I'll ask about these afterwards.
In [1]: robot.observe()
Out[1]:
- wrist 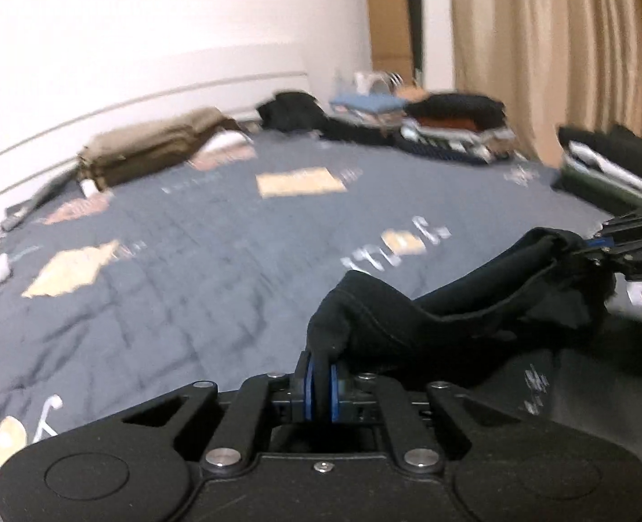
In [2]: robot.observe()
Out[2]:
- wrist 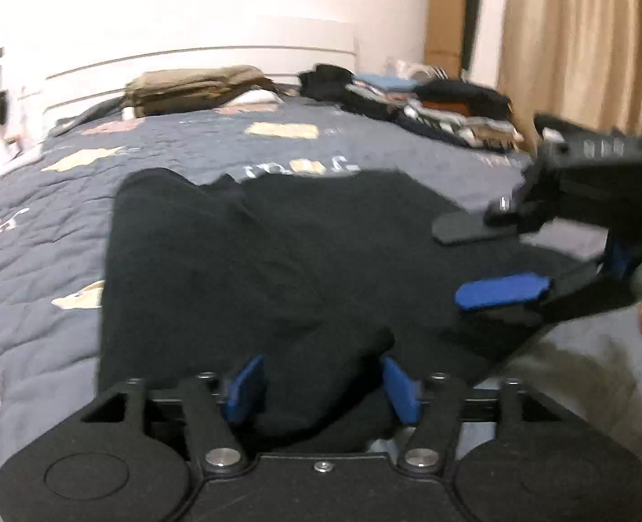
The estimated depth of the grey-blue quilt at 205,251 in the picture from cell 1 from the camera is 49 centimeters.
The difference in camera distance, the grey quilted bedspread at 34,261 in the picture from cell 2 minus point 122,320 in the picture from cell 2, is 9 centimeters.
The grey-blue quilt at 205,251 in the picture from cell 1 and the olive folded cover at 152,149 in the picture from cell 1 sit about 79 centimeters from each other.
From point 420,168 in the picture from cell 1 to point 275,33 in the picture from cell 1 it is 130 centimeters.
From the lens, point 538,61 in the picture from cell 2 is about 121 centimeters away.
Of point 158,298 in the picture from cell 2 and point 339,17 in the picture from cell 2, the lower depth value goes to point 158,298 in the picture from cell 2.
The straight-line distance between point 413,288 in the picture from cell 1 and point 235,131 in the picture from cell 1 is 119 centimeters.
